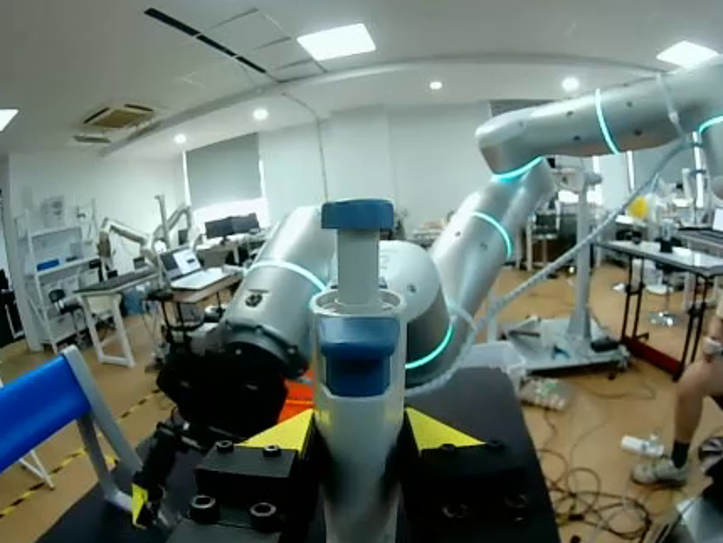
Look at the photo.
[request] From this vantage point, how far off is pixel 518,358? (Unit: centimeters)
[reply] 172.8
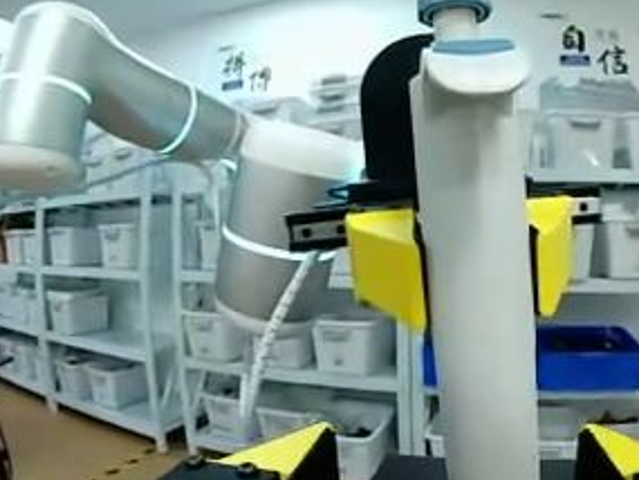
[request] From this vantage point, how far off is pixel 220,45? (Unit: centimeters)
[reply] 291.9
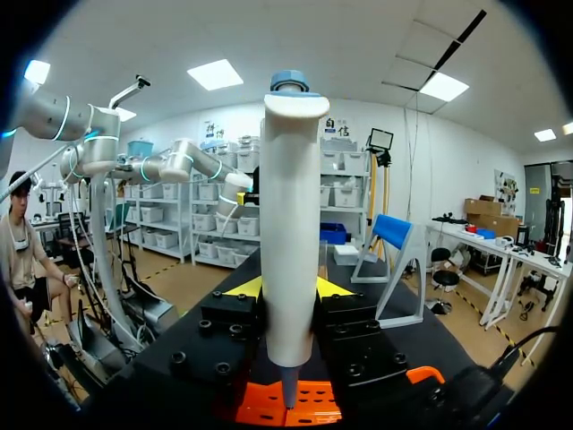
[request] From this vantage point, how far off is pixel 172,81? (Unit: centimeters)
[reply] 181.2
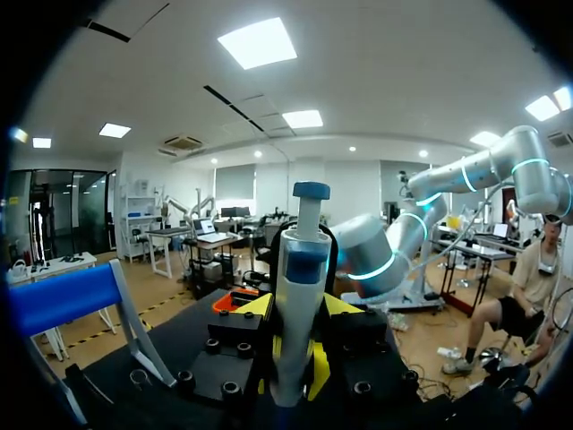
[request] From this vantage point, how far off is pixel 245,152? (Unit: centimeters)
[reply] 449.0
